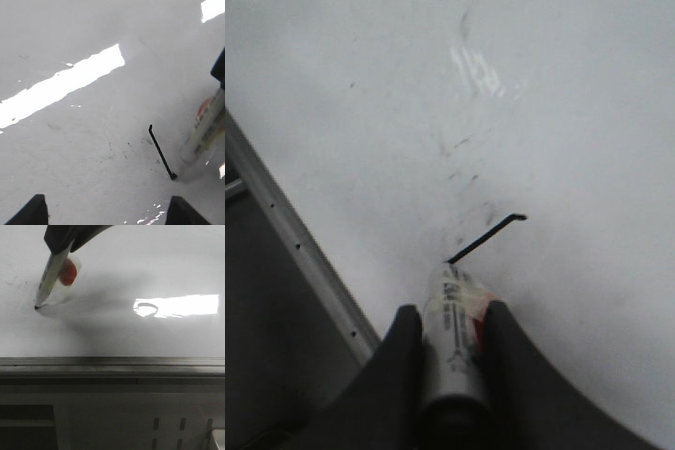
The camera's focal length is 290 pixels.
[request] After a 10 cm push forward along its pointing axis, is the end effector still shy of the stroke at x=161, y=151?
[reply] Yes
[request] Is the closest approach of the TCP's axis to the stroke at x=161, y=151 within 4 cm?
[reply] No
